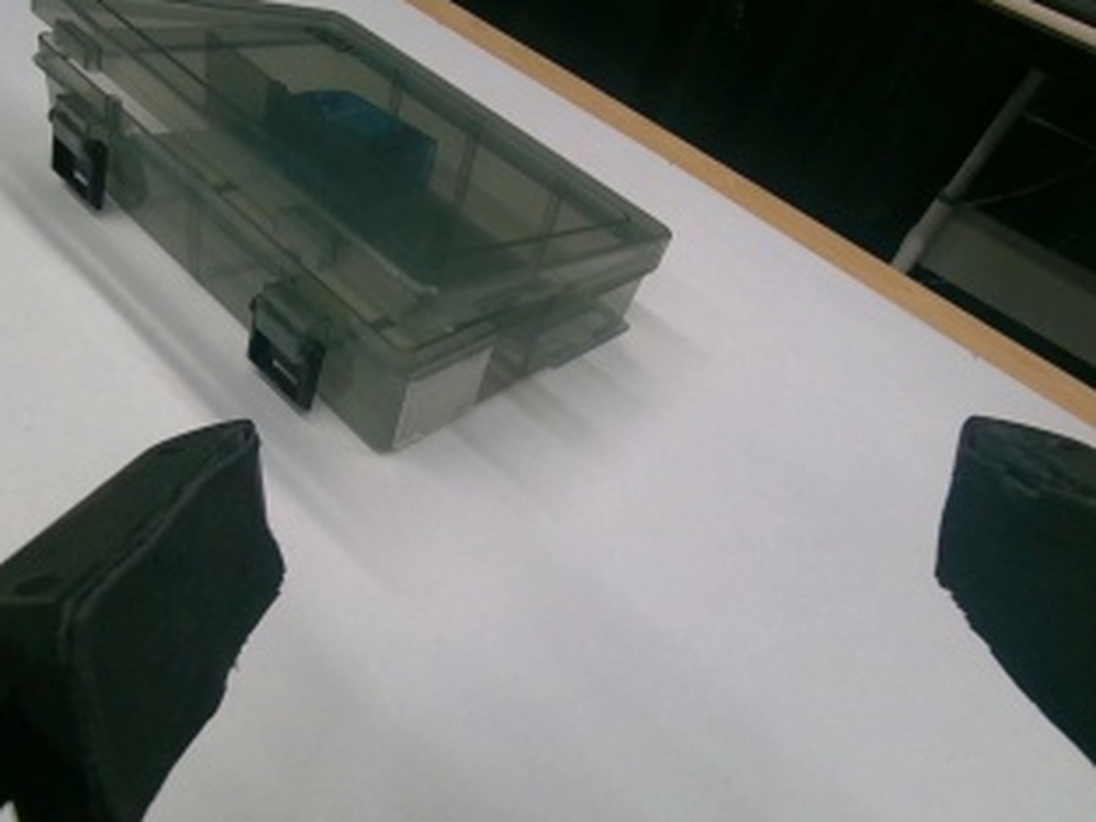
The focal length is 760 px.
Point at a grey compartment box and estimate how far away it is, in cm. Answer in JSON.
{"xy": [474, 302], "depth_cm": 20.2}
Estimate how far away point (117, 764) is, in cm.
6.2
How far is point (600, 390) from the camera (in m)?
0.28
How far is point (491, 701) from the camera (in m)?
0.18
